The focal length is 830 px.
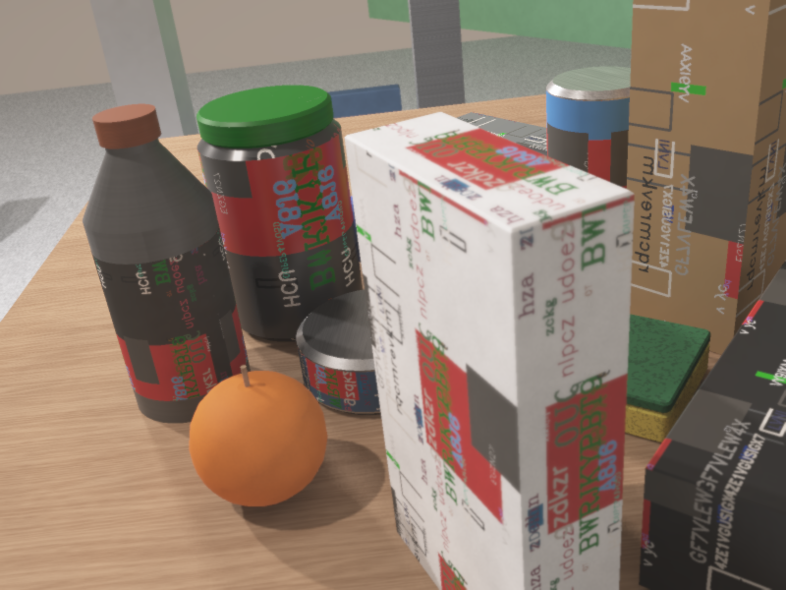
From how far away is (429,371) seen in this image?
0.892 ft

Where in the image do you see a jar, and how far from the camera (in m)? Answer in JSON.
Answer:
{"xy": [280, 204], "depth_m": 0.466}

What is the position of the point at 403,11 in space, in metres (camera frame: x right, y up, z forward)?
(0.069, 1.890, 5.548)

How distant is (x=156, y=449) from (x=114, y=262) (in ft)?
0.33

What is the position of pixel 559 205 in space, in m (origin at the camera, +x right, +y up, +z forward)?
(0.042, 0.023, 0.209)

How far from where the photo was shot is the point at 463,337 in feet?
0.79

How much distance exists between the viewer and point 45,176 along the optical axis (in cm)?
341.4

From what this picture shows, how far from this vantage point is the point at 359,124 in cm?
90.7

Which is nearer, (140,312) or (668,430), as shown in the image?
(668,430)

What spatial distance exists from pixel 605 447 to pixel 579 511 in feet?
0.07

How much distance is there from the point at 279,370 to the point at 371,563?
166 mm

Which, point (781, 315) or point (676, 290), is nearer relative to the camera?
point (781, 315)

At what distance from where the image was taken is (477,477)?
262mm

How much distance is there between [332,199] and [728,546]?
284mm

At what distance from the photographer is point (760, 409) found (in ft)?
1.04

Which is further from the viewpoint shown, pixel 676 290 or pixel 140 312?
pixel 676 290

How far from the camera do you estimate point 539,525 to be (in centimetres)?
24.7

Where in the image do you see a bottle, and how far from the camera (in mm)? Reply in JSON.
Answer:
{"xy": [161, 267], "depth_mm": 408}

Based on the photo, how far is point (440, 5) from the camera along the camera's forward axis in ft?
6.58
